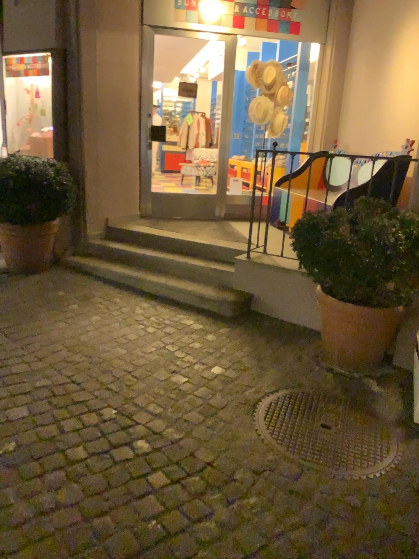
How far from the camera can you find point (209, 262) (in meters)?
4.22

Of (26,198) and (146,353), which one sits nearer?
(146,353)

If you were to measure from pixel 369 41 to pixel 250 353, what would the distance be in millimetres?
3591

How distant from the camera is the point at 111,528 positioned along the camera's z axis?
5.41 ft

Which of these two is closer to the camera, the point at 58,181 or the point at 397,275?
the point at 397,275

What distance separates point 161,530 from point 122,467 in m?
0.36

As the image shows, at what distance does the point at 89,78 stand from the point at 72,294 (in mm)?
2126

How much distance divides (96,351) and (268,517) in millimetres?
1535

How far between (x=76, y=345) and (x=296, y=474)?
161 cm

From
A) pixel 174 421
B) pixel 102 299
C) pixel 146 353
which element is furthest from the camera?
pixel 102 299

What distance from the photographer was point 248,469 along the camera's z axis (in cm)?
202

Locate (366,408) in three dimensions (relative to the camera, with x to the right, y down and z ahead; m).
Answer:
(0.86, 0.74, 2.55)

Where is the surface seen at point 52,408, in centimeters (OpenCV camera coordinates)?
(-77, 67, 230)

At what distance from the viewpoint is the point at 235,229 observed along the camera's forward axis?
497 centimetres

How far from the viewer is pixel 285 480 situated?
1969mm

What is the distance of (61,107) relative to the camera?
4.25m

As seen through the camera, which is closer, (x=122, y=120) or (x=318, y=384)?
(x=318, y=384)

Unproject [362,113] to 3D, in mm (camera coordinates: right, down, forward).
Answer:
(1607, -1671, 4867)

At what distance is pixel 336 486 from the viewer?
196 cm

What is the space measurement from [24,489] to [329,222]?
2052 millimetres

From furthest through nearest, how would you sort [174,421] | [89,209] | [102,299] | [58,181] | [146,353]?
[89,209]
[58,181]
[102,299]
[146,353]
[174,421]

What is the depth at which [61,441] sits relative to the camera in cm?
206

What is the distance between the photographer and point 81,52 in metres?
4.27
